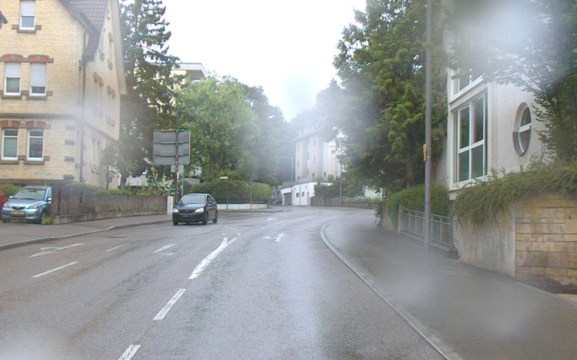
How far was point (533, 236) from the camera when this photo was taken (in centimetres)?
1295

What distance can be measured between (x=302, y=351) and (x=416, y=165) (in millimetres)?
22060

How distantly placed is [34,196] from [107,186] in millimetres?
10531

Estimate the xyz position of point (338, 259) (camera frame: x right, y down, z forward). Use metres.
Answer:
(1.16, 1.77, 17.93)

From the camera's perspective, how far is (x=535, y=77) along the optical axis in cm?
1516

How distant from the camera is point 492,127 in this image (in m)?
20.8

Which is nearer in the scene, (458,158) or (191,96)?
(458,158)

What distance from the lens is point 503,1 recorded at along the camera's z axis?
15.0 meters

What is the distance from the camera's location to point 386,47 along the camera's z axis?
27.4 meters

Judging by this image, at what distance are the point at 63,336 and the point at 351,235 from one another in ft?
63.0

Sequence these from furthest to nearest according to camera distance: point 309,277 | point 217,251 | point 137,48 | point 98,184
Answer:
point 137,48
point 98,184
point 217,251
point 309,277

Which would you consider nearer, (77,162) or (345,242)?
(345,242)

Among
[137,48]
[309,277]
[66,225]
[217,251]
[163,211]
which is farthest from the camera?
[137,48]

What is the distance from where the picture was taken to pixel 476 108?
25.8 metres

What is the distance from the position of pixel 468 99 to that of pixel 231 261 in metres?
10.3

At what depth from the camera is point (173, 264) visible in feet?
52.9

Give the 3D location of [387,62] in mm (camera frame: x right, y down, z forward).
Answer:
(3410, -3843, 26501)

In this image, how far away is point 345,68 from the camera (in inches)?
1102

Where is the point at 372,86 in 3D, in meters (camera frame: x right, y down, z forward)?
(2.97, -3.16, 27.47)

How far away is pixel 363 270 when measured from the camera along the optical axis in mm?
15015

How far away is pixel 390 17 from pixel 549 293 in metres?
18.6

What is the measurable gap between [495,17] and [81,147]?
2737cm

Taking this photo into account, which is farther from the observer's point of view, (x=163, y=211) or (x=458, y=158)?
(x=163, y=211)
